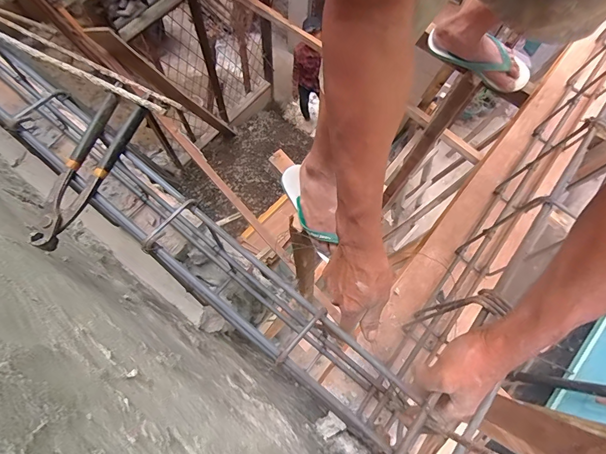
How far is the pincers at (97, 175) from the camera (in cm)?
40.8
